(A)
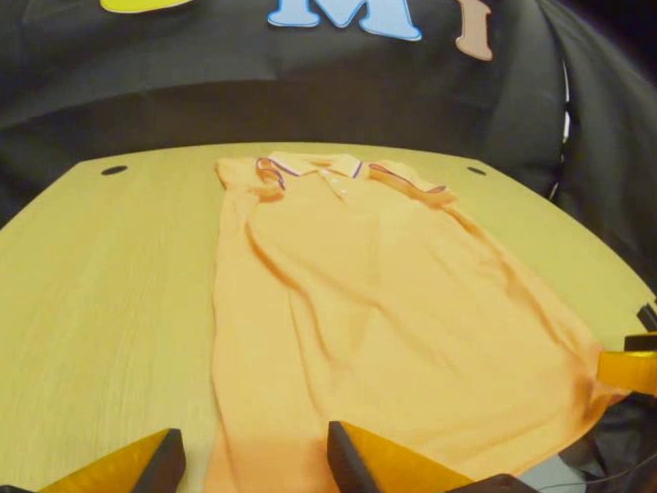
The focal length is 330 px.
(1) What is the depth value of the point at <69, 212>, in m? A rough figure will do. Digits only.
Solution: 0.38
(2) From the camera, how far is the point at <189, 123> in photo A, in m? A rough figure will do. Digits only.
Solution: 0.69
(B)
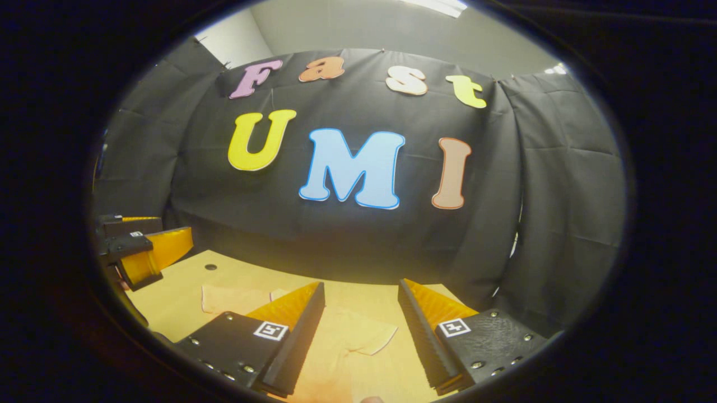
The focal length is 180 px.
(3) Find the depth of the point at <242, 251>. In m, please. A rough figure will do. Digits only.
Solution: 0.64
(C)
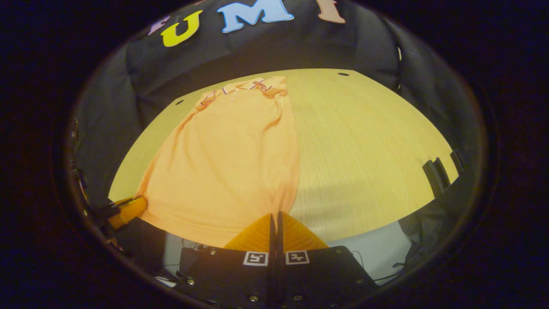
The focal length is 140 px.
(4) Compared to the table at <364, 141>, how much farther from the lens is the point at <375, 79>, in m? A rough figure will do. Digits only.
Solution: 0.27
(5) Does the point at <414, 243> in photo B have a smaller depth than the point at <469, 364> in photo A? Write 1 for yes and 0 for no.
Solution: 0
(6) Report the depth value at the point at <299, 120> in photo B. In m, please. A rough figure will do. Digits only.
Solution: 0.62
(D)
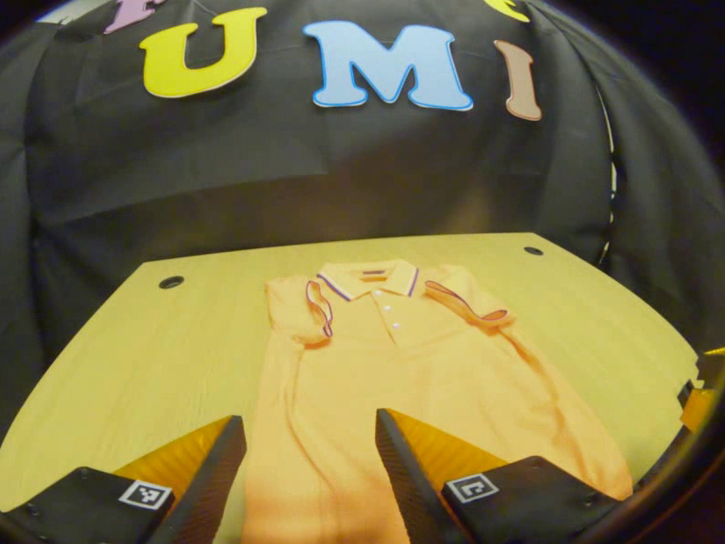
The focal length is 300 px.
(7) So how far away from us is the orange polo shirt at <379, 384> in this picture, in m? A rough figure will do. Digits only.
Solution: 0.30
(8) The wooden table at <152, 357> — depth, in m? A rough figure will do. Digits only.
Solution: 0.30
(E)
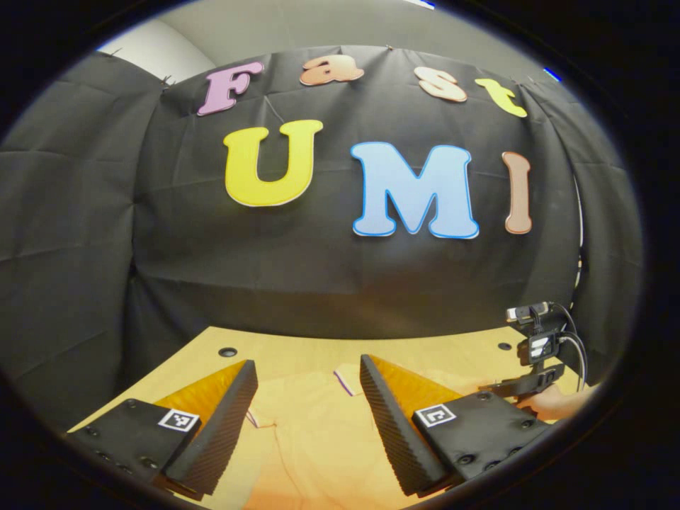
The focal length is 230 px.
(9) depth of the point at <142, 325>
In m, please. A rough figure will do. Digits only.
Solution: 0.72
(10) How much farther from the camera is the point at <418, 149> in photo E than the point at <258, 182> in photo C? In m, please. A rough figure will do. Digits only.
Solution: 0.48
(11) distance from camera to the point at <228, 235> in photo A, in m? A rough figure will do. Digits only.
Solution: 0.34
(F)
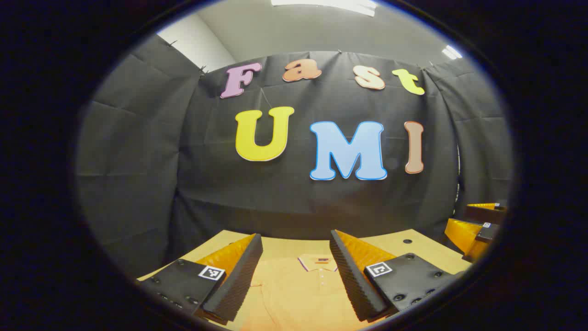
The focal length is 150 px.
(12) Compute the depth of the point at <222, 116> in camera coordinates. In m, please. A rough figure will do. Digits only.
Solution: 0.86
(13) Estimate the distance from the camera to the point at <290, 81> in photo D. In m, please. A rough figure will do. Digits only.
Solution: 0.53
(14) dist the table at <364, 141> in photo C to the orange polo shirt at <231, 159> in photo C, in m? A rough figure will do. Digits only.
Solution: 0.24
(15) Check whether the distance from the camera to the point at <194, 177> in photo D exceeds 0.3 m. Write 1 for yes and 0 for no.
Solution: 1
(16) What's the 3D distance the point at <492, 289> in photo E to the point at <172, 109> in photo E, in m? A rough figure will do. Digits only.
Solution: 1.67
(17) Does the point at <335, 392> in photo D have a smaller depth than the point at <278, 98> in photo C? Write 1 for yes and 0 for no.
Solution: 1
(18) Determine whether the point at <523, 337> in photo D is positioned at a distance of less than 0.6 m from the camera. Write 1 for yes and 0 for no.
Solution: 1
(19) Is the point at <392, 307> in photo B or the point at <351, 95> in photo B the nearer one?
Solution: point at <392, 307> in photo B
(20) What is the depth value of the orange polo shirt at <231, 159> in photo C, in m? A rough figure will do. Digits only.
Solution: 0.22
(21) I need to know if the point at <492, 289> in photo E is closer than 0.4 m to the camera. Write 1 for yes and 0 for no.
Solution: 0
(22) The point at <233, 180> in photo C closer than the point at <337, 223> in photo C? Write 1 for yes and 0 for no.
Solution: 0
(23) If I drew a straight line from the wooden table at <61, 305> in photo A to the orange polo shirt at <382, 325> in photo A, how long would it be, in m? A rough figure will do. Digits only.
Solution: 0.29
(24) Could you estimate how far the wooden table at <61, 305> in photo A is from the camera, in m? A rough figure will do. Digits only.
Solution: 0.21
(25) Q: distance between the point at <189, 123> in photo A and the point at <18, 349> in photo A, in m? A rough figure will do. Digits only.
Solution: 0.70
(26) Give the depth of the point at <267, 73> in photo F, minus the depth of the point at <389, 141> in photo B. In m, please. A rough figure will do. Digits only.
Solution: 0.21
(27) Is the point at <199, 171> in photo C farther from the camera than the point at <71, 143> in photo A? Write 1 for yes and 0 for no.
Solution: 0
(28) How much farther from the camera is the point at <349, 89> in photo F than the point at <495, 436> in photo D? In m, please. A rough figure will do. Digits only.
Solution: 0.51
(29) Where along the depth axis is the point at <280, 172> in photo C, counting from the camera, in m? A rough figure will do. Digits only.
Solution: 0.19
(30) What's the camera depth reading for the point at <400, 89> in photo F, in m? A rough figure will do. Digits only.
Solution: 0.63
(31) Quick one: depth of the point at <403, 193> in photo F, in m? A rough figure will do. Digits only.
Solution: 0.66
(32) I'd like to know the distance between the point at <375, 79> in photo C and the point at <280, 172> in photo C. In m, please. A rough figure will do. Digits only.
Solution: 0.82
